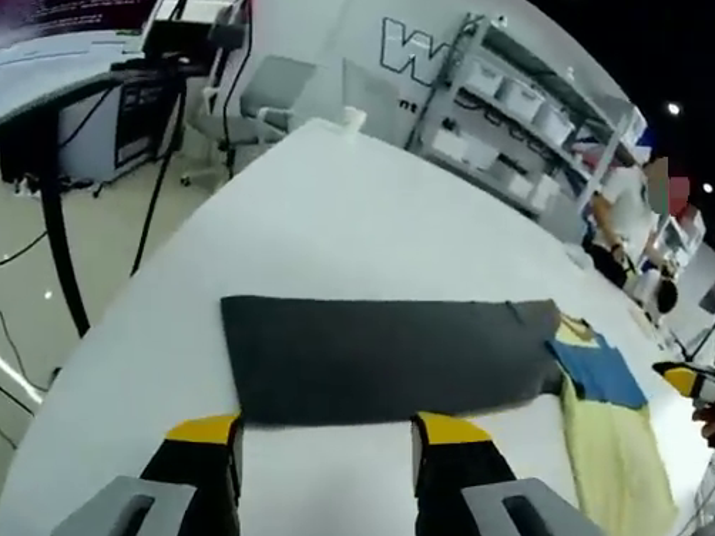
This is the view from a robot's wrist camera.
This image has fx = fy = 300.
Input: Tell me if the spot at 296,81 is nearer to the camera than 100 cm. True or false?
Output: False.
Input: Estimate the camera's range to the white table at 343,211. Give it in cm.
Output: The depth is 37.0 cm.
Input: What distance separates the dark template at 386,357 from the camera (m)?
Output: 0.203 m or so.
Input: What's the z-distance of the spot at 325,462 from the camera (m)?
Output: Somewhere near 0.129 m.
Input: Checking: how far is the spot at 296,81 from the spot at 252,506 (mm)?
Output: Straight line: 2041 mm.
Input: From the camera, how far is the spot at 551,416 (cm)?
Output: 21.8 cm, roughly.
